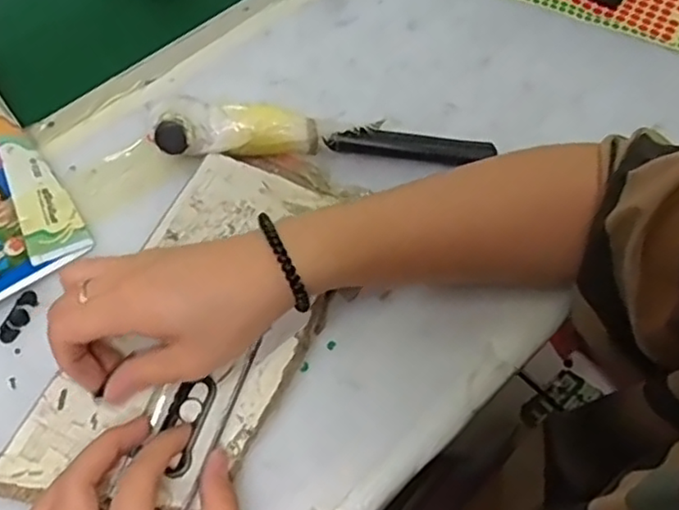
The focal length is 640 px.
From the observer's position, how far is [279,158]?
1.385ft

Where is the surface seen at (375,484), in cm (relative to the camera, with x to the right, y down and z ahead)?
(1.8, 11.9, 35.0)

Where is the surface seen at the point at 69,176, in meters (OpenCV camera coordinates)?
(-0.184, -0.054, 0.424)

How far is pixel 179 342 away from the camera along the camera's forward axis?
0.314 meters

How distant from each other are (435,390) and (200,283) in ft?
0.493

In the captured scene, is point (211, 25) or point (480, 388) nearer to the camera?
point (480, 388)

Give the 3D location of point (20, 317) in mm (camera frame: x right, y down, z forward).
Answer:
(-191, 37, 380)

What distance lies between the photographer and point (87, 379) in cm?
32.6

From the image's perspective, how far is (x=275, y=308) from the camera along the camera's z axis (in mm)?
316

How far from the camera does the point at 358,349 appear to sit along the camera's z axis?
14.91 inches

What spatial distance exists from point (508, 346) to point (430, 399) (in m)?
0.056

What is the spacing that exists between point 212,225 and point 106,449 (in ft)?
0.464

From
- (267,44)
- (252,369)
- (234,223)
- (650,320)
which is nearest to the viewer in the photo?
(650,320)

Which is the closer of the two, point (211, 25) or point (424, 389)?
point (424, 389)

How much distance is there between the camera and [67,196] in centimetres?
41.5

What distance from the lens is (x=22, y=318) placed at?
379mm

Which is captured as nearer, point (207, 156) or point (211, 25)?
point (207, 156)

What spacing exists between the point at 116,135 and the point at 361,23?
0.206 m

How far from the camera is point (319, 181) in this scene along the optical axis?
0.408m

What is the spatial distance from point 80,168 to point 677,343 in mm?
366

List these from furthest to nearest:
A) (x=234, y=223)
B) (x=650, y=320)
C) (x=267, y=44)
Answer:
(x=267, y=44) → (x=234, y=223) → (x=650, y=320)

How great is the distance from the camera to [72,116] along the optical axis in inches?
17.89

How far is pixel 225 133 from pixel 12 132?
14.7 centimetres
